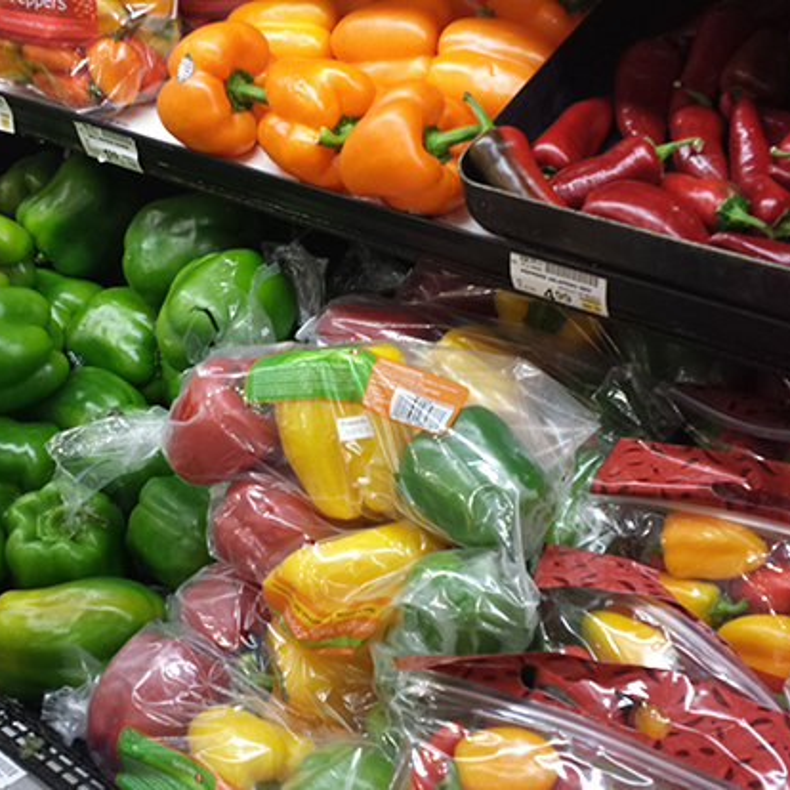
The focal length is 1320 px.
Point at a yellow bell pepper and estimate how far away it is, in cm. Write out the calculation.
Position in the image: (708, 546)
Edges: (661, 539), (766, 556)
Size in pixels = √((766 - 661)² + (556 - 539)²) = 106 px
True size ≈ 5.3 cm
Distance from the camera = focal length · true size / size in pixels = 1320 · 5.3 / 106 = 66.0 cm
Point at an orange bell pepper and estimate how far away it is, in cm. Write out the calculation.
Position in the image: (407, 151)
Edges: (376, 197), (443, 96)
Size in pixels = √((443 - 376)² + (197 - 96)²) = 121 px
True size ≈ 6.7 cm
Distance from the camera = focal length · true size / size in pixels = 1320 · 6.7 / 121 = 73.1 cm
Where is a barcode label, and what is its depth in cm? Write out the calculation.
Position in the image: (560, 283)
Edges: (510, 266), (605, 300)
Size in pixels = √((605 - 510)² + (300 - 266)²) = 101 px
True size ≈ 5.3 cm
Distance from the camera = focal length · true size / size in pixels = 1320 · 5.3 / 101 = 69.3 cm
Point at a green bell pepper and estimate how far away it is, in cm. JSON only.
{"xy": [60, 632], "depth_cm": 82.8}
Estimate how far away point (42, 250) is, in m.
1.112
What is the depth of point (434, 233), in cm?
74.2
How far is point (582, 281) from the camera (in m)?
0.674
